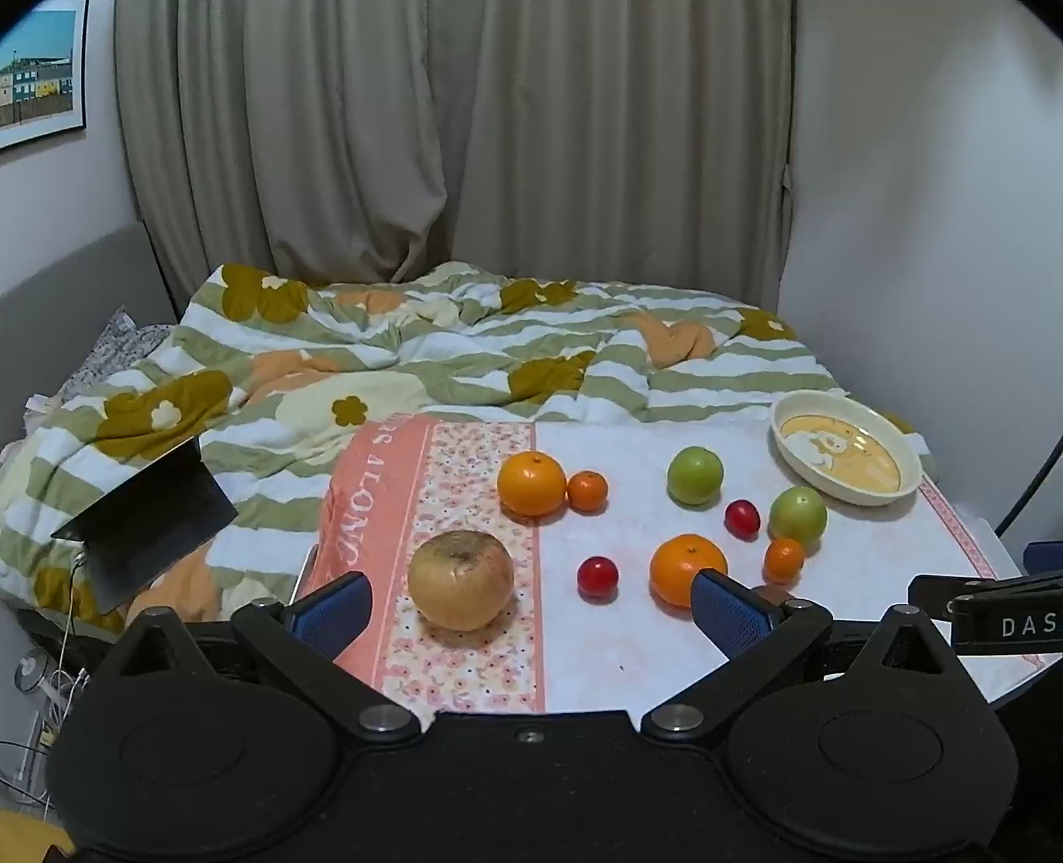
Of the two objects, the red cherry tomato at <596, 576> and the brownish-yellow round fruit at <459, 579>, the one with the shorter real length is the red cherry tomato.
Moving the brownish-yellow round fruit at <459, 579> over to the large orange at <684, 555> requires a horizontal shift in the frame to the right.
